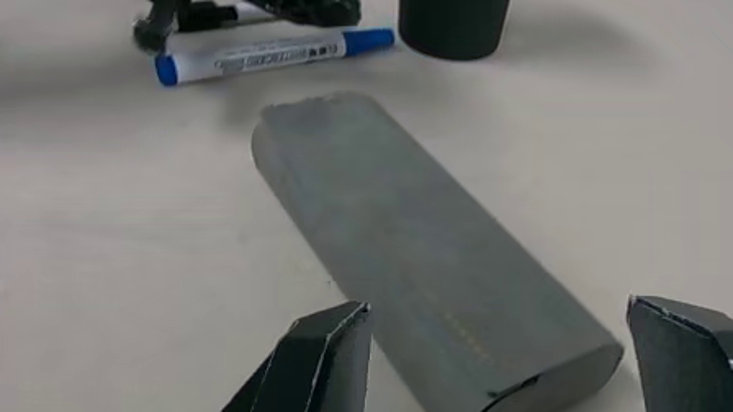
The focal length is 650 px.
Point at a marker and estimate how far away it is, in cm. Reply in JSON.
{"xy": [175, 67], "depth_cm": 30.4}
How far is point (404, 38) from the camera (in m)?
0.364
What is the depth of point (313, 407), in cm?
7.0
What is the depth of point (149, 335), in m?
0.202
